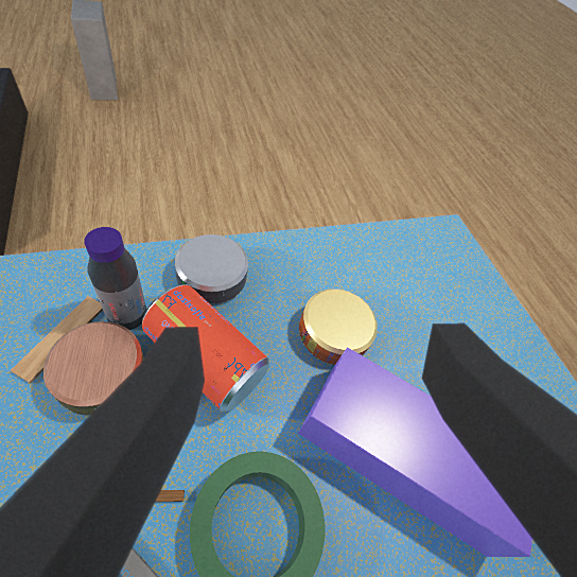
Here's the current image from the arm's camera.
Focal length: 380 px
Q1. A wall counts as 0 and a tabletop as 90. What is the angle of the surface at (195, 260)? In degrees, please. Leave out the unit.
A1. 90

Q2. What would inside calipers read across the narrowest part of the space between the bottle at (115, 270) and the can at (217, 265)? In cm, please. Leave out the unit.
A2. 4.3

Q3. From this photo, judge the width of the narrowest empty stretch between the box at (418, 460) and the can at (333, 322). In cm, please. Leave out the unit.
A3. 0.4

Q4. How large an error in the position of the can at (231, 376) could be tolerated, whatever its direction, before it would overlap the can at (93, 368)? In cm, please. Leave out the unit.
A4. 0.9

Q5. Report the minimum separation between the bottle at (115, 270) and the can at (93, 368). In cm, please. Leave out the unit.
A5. 0.8

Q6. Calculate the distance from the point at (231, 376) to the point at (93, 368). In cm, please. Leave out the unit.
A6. 12.9

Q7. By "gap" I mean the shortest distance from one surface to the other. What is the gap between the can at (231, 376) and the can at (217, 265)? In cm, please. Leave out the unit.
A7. 0.7

